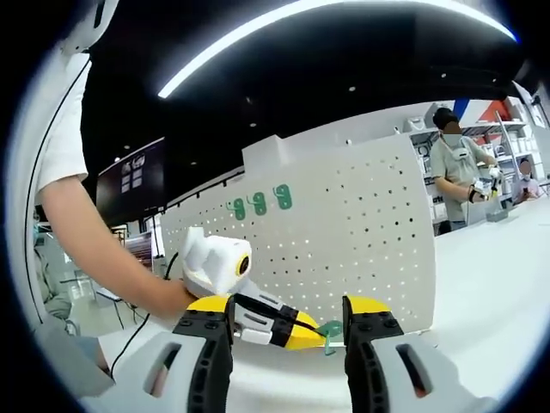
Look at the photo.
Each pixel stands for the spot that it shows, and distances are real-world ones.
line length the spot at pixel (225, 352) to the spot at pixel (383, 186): 291 mm.
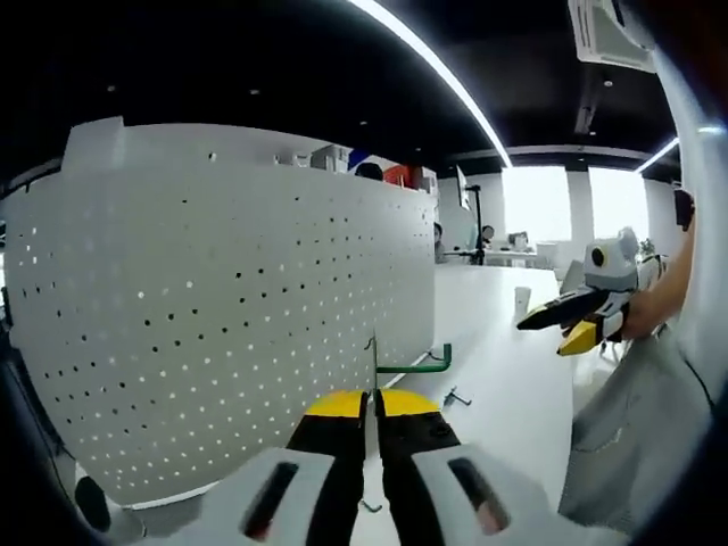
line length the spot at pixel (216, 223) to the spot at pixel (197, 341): 115 mm.
